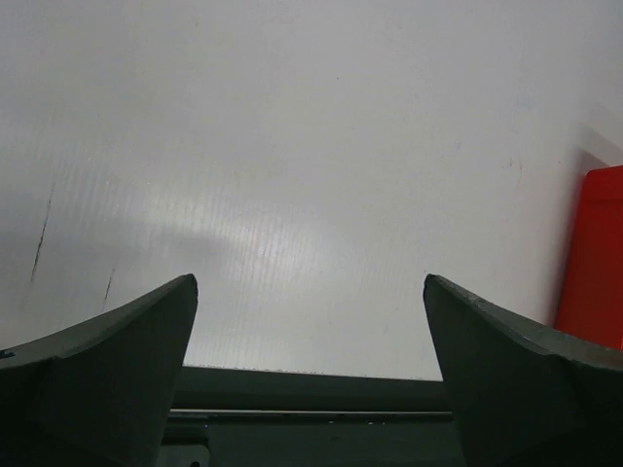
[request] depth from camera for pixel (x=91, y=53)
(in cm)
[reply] about 23.2 cm
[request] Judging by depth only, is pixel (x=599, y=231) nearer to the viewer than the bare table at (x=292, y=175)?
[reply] no
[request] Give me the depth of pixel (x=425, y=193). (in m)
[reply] about 0.347 m
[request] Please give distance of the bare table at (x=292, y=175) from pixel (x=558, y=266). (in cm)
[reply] about 34.7 cm
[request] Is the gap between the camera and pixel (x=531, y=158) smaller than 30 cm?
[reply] no
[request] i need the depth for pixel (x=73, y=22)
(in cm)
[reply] about 22.7 cm
